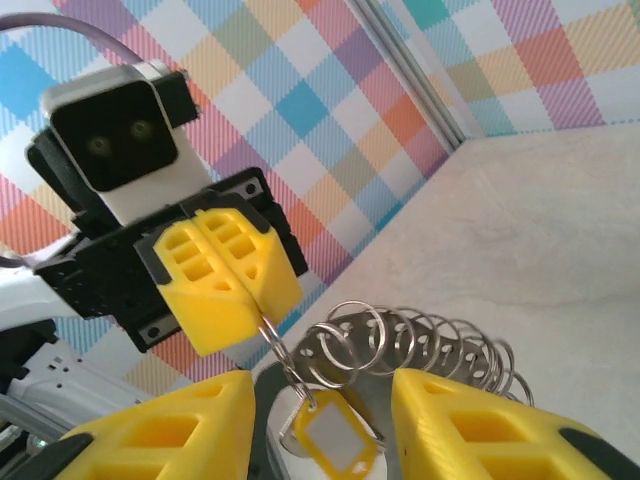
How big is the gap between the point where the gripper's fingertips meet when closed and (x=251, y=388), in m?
0.02

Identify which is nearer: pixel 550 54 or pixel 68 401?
pixel 68 401

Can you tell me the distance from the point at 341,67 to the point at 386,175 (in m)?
0.25

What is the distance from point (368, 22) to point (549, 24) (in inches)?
14.54

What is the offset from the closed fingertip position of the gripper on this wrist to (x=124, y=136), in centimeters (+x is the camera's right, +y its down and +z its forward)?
(-8.3, -8.0, 7.3)

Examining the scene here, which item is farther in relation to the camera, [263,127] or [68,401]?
[263,127]

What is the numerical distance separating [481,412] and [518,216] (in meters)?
0.60

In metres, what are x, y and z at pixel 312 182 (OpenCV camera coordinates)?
(-0.006, -0.126, 0.845)

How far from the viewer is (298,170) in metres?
0.83

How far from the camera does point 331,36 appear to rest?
810 mm

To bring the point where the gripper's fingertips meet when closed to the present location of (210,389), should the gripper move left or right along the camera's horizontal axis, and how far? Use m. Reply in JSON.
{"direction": "left", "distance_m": 0.023}

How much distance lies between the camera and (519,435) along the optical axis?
6.4cm

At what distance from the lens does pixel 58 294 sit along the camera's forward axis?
30.2 cm

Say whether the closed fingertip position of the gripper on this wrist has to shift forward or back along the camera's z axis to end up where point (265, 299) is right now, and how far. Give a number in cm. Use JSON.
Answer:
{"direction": "forward", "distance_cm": 4.5}

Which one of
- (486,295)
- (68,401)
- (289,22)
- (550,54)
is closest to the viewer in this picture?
(68,401)

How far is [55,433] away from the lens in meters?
0.61

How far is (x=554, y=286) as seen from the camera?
0.46m

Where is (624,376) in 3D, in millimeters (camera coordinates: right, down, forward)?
(276, 121, 348)

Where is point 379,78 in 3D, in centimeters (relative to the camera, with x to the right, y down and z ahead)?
(14.2, -35.9, 86.3)

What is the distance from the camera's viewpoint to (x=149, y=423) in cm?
7.1

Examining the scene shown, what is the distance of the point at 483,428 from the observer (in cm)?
7.1

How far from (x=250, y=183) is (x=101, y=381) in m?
0.38

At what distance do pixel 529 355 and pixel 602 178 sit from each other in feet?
0.94

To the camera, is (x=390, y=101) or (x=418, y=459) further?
(x=390, y=101)

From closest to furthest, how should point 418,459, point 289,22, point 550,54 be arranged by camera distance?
point 418,459 → point 550,54 → point 289,22

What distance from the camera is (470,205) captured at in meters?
0.69

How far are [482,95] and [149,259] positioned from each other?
2.645 ft
